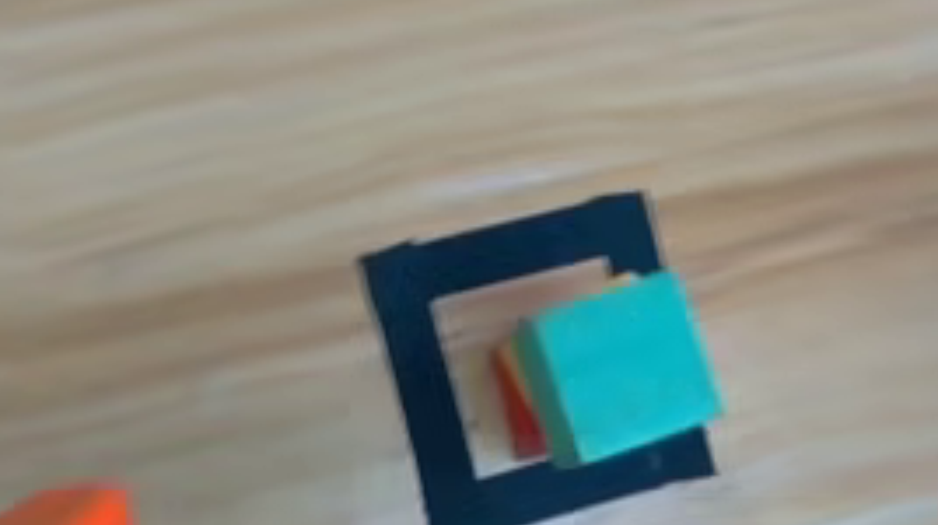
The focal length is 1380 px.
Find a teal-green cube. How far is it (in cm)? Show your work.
Pixel: (614, 365)
Opposite edges: (591, 297), (641, 447)
Span in pixels = √((641 − 591)² + (447 − 297)²) = 158 px
Real span ≈ 4.5 cm
Distance from the camera = focal length × real span / span in pixels = 1380 × 4.5 / 158 = 39.3 cm
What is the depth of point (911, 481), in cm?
48.5
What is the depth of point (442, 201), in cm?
47.0
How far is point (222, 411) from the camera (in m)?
0.46
